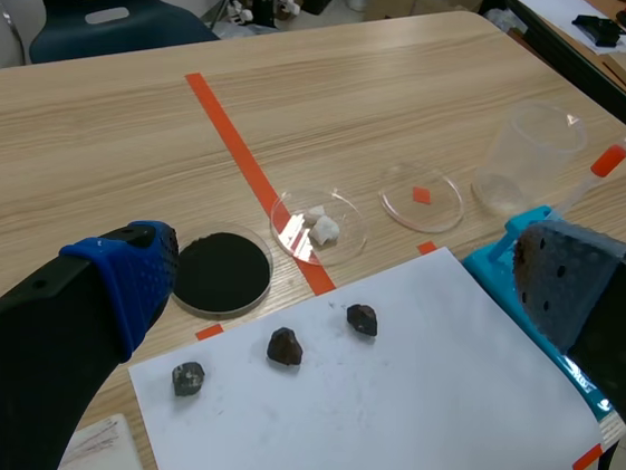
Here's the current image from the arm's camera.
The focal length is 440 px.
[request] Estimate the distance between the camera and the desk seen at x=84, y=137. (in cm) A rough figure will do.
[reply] 44
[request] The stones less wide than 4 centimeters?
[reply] Yes
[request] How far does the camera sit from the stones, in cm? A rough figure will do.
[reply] 32
